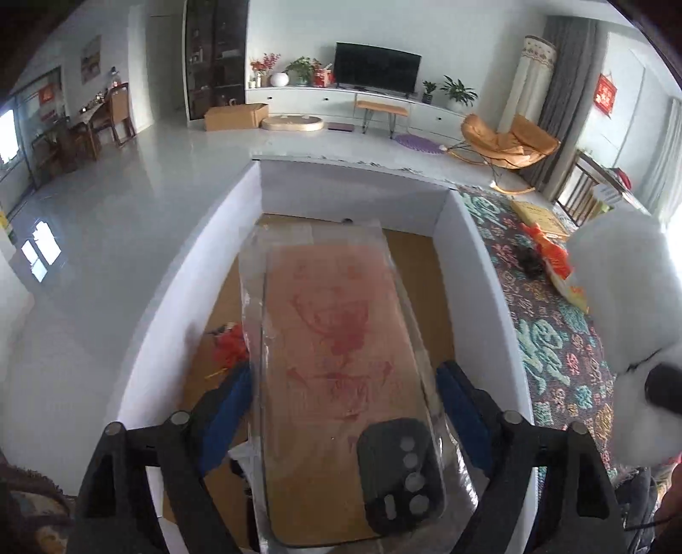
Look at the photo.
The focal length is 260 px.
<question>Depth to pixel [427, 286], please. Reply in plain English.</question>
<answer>Pixel [427, 286] sits about 35.0 centimeters away.</answer>
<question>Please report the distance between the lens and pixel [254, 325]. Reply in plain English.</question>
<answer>I'd say 11.6 centimeters.</answer>
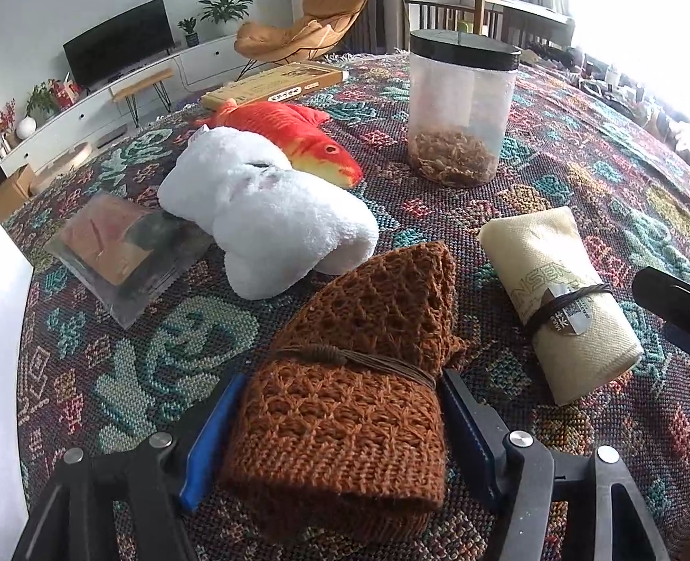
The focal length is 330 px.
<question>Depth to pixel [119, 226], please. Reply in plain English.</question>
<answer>Pixel [119, 226] sits about 23.4 centimeters away.</answer>
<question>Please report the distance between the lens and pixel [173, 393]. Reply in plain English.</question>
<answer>I'd say 15.5 centimeters.</answer>
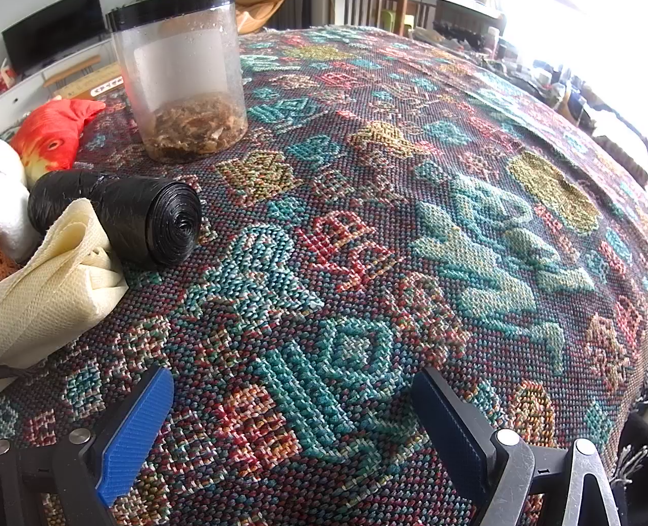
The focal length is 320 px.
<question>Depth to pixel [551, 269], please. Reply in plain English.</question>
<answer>Pixel [551, 269] sits about 15.7 centimeters away.</answer>
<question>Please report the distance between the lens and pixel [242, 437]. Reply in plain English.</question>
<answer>I'd say 9.7 centimeters.</answer>
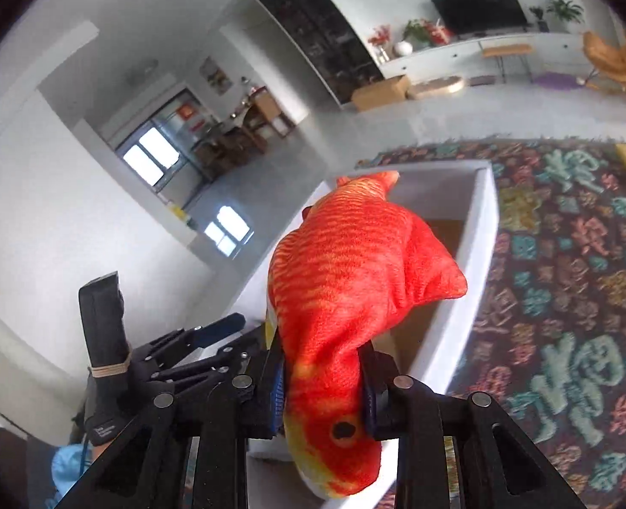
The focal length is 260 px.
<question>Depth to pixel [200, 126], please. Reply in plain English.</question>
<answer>Pixel [200, 126] sits about 426.4 centimeters away.</answer>
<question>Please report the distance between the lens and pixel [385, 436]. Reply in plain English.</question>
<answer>I'd say 6.2 centimeters.</answer>
